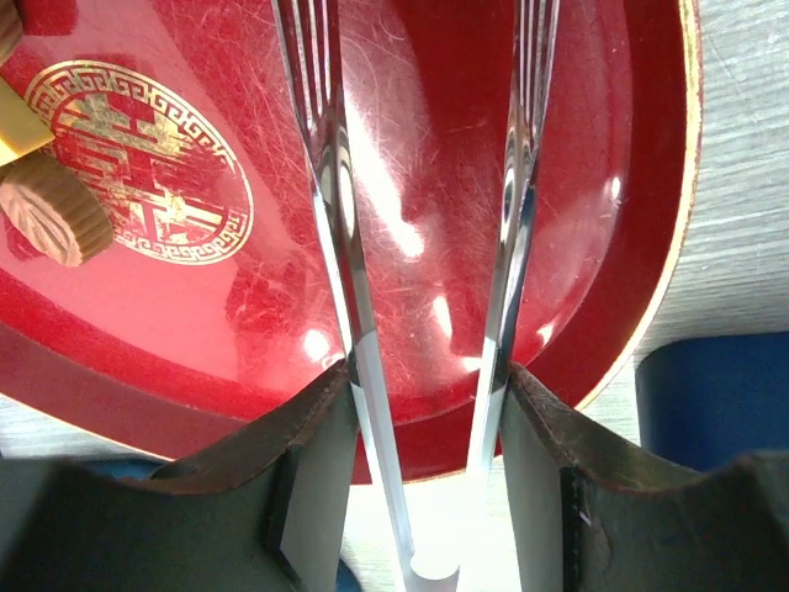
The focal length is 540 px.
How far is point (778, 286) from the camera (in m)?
0.153
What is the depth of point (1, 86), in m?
0.144
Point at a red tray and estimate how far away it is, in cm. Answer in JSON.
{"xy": [154, 344], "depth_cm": 23.2}
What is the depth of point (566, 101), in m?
0.124
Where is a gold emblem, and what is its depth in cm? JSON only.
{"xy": [141, 147], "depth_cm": 15.4}
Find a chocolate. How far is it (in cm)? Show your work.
Pixel: (53, 209)
Opposite edges: (26, 236), (83, 185)
Apparent size = √((83 − 26)² + (236 − 185)²) = 76 px
Actual size ≈ 2.4 cm
Depth = focal length × actual size ÷ apparent size = 540 × 2.4 ÷ 76 = 17.1 cm
